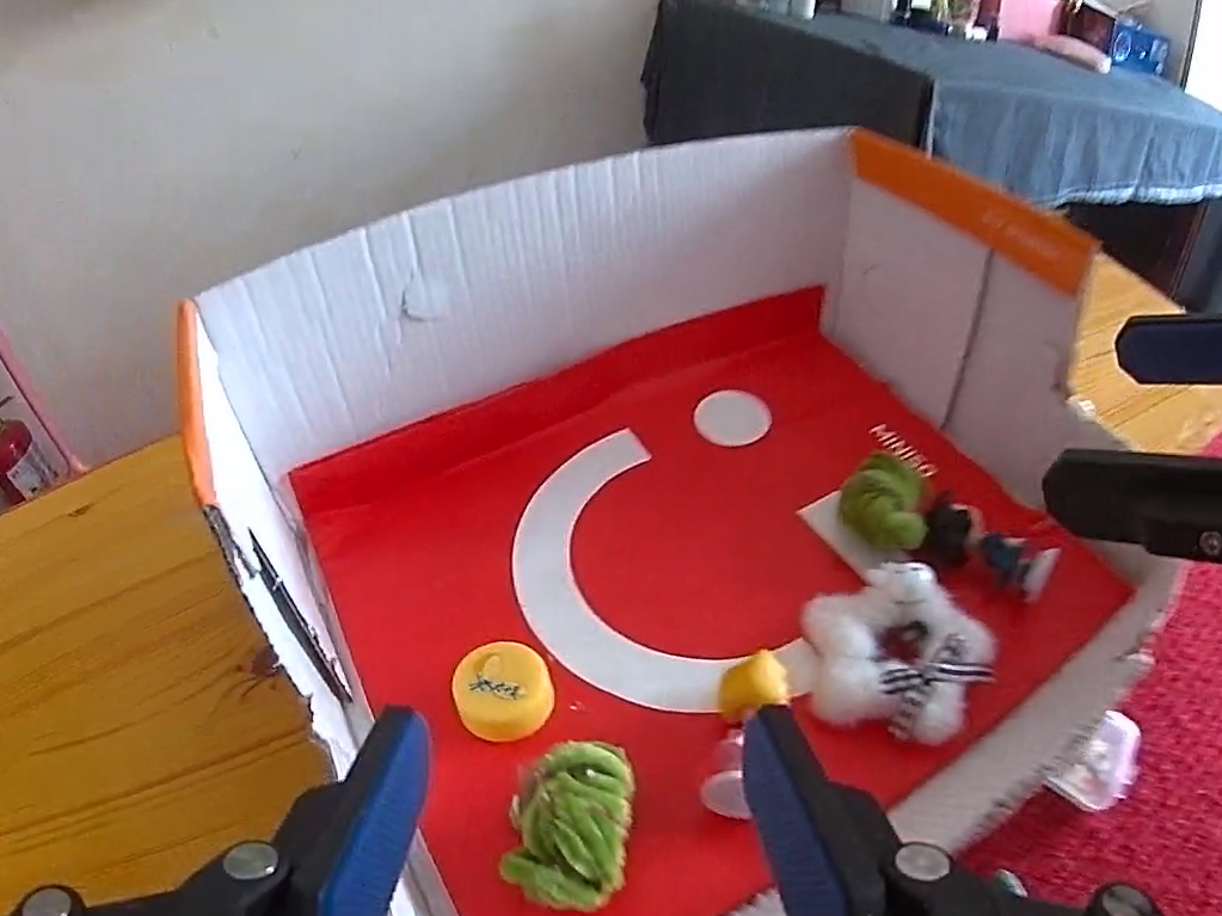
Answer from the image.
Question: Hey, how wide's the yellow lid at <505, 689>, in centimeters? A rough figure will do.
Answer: Best guess: 3 centimeters.

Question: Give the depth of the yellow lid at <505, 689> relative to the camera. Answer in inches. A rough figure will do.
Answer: Looks like 8 inches.

